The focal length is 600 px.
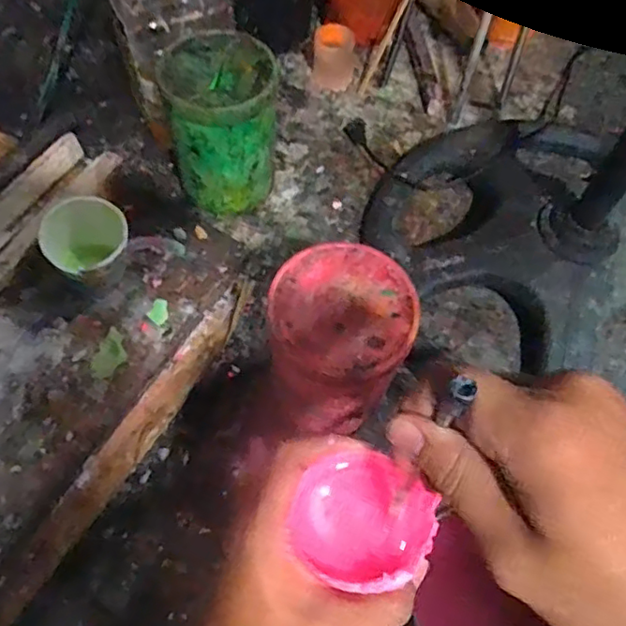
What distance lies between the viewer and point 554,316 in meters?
0.676

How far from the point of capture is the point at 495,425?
0.669 feet

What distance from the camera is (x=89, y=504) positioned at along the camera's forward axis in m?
0.607

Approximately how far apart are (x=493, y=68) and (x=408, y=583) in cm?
89.2

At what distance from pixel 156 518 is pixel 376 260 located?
346mm

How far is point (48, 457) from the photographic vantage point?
0.617 m

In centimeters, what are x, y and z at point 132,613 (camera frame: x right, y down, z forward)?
(-17.5, 29.2, 58.1)

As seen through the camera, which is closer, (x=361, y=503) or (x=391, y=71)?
(x=361, y=503)

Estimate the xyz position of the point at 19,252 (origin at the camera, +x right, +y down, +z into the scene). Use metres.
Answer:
(-0.336, -0.069, 0.685)

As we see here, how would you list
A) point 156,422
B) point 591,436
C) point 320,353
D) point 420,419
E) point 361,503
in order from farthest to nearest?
1. point 156,422
2. point 320,353
3. point 361,503
4. point 420,419
5. point 591,436

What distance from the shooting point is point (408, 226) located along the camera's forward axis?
80.1 centimetres

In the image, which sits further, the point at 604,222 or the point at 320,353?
the point at 604,222

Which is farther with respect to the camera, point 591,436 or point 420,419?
point 420,419

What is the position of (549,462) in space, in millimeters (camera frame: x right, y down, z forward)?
(77, 49, 195)

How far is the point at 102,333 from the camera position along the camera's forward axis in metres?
0.681

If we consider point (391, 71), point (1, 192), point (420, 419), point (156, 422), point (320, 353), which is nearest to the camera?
point (420, 419)

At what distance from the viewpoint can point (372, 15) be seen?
3.156ft

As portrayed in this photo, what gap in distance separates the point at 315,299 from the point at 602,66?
75.8 centimetres

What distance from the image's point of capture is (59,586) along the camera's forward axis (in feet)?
1.893

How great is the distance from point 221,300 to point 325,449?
1.364 ft

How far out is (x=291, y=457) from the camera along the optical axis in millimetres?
326

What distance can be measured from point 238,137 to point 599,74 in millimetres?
646

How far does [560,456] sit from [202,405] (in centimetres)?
52.1
